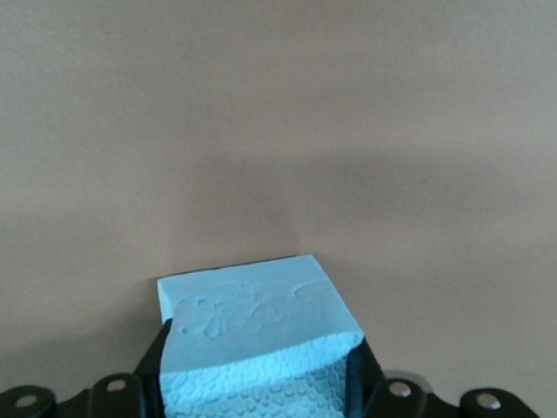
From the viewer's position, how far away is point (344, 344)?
0.132m

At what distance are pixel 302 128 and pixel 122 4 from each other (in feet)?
0.252

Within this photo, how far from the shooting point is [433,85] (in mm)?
189

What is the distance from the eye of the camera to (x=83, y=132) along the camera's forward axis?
6.42 inches

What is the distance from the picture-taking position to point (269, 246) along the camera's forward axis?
18.6 centimetres

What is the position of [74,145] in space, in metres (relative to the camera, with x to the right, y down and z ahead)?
(-0.070, -0.022, 0.163)

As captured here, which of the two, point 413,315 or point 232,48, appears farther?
point 413,315

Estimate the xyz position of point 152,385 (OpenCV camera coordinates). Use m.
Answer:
(-0.034, 0.047, 0.130)

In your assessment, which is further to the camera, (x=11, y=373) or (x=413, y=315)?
(x=413, y=315)

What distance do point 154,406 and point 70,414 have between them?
0.023 m

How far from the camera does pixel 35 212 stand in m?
0.164

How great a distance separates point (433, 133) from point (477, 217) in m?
0.044

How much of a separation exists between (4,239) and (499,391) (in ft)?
0.517

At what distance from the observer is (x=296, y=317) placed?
141mm

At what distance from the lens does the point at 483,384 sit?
0.733 ft

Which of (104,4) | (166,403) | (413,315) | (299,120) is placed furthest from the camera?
(413,315)

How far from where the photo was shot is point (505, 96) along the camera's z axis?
0.198 metres

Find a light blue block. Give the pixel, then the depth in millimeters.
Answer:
[252, 356], 124 millimeters
